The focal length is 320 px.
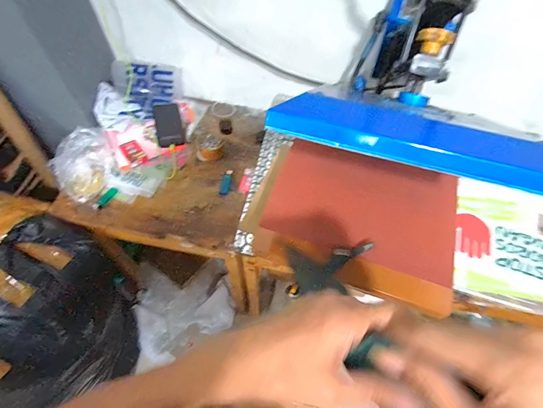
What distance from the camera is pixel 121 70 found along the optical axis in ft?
3.506

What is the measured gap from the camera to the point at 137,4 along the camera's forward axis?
0.947 meters

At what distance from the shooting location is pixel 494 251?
0.768m

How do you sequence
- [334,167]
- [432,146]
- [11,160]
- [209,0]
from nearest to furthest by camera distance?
[432,146] → [334,167] → [209,0] → [11,160]

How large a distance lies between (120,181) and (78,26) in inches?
29.18

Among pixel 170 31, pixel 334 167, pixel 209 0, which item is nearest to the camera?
pixel 334 167

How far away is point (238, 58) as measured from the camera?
998mm

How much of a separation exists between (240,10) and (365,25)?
35.2 cm

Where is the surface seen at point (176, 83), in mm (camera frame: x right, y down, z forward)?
(-325, -413, 1083)

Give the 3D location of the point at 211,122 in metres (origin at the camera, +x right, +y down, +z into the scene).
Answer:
(-0.199, -0.269, 1.046)

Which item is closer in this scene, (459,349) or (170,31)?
(459,349)

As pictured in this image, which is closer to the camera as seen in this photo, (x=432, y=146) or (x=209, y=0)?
(x=432, y=146)

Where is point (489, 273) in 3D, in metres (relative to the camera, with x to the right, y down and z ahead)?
(0.513, 0.164, 0.744)

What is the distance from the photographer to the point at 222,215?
868 mm

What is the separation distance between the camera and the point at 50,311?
2.544 feet

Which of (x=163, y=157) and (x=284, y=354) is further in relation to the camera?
(x=163, y=157)

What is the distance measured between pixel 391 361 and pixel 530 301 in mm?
738

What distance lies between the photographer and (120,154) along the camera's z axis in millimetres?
957

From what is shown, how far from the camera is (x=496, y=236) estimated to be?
0.791 m

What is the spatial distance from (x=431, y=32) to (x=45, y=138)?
1.477 metres

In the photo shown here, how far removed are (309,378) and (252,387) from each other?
3.7 cm

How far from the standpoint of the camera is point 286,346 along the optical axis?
0.660ft

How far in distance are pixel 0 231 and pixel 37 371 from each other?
35.5cm
